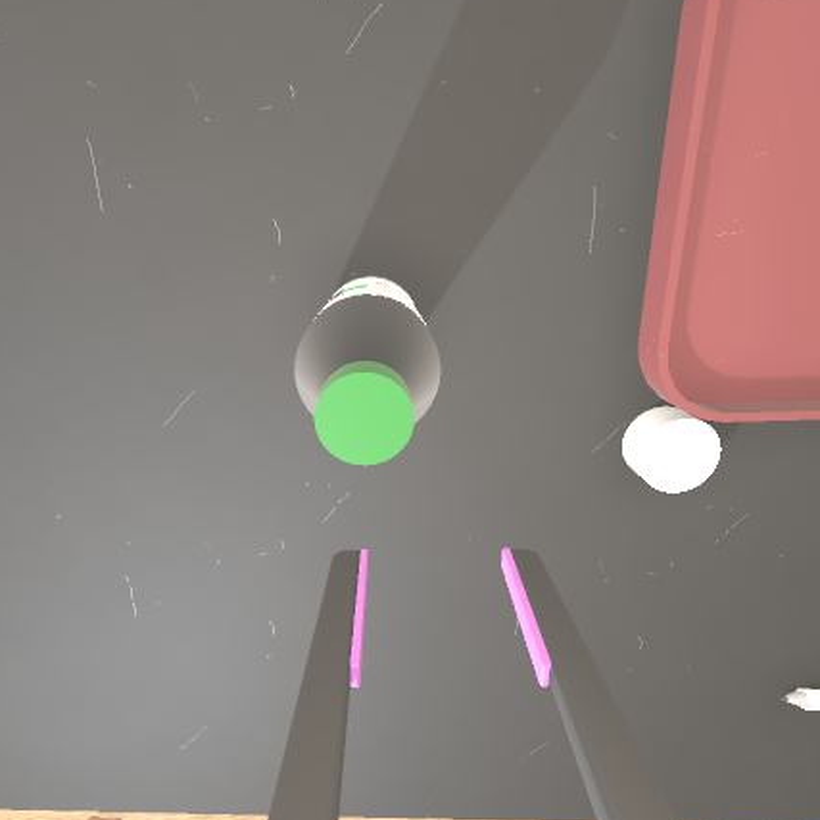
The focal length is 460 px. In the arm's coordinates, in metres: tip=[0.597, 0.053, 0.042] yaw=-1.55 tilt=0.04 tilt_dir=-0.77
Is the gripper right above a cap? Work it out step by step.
Cap: pixel (671, 448)
Going straight down, the gripper lands at: (411, 424)
Error right in the image ≈ 0.180 m
Error up in the image ≈ -0.062 m
Image right, in the arm's axes = (cos(yaw), sin(yaw)) = (cos(-1.55), sin(-1.55)) = (0.021, -1.000)
Image up, in the arm's axes = (-sin(yaw), cos(yaw)) = (1.000, 0.021)
Move = error right × image right + error up × image up = 0.180 × (0.021, -1.000) + (-0.062) × (1.000, 0.021) = (-0.058, -0.181) m
New position = tip + move = (0.597, 0.053) + (-0.058, -0.181) = (0.539, -0.128) m
Length of the move = √((-0.058)² + (-0.181)²) = 0.190 m
Lined up (within 0.02 m)? 0.190 ≥ 0.02, so no
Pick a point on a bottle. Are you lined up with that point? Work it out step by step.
Bottle: pixel (367, 392)
Going straight down, the gripper lands at: (411, 424)
Error right in the image ≈ -0.016 m
Error up in the image ≈ 0.030 m
Image right, in the arm's axes = (cos(yaw), sin(yaw)) = (cos(-1.55), sin(-1.55)) = (0.021, -1.000)
Image up, in the arm's axes = (-sin(yaw), cos(yaw)) = (1.000, 0.021)
Move = error right × image right + error up × image up = -0.016 × (0.021, -1.000) + 0.030 × (1.000, 0.021) = (0.030, 0.017) m
New position = tip + move = (0.597, 0.053) + (0.030, 0.017) = (0.627, 0.070) m
Length of the move = √(0.030² + 0.017²) = 0.034 m
Lined up (within 0.02 m)? 0.034 ≥ 0.02, so no
